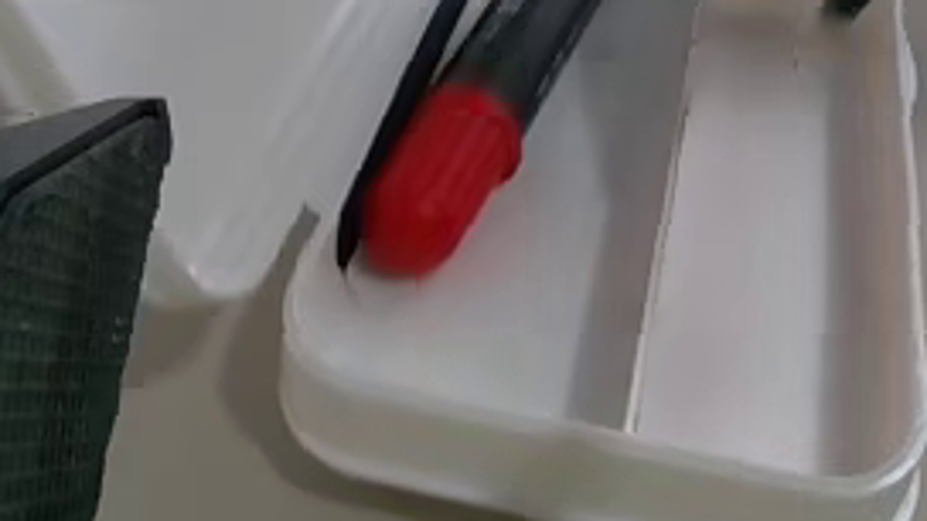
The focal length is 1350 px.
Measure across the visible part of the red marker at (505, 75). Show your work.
Real size ~ 1.8 cm
Edges: (461, 45), (542, 101)
Size in pixels = sqrt((542 - 461)**2 + (101 - 45)**2) = 98 px
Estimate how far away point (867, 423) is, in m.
0.196
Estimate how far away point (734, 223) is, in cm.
22.6
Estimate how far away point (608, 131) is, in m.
0.243
